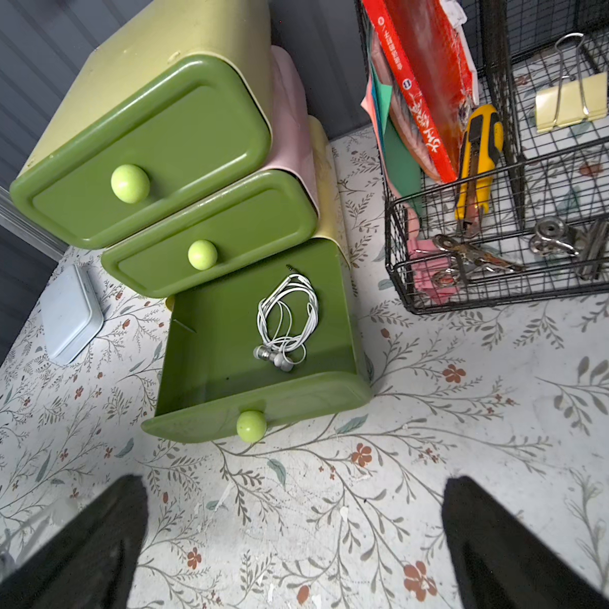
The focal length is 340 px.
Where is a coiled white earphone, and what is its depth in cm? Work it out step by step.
Location: (277, 345)
Edges: (271, 361), (301, 274)
Size in the image = √((301 - 271)² + (361 - 274)²) = 92 px
Actual size ≈ 9.5 cm
Distance from the camera = focal length · actual size / size in the image = 340 · 9.5 / 92 = 35.1 cm
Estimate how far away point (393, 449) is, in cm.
25.5
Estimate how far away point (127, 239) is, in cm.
28.2
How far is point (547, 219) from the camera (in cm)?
27.7
